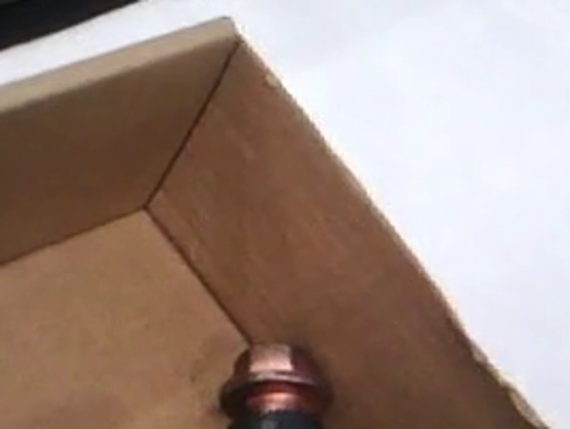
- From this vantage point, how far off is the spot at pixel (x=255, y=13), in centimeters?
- 27.3cm
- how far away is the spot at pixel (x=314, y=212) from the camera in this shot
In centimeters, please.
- 17.9cm
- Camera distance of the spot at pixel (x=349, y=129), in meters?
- 0.265m
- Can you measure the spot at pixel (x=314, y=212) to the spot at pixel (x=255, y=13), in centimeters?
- 10.8cm
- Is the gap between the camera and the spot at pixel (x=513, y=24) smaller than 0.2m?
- No
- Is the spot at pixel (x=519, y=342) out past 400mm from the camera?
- No
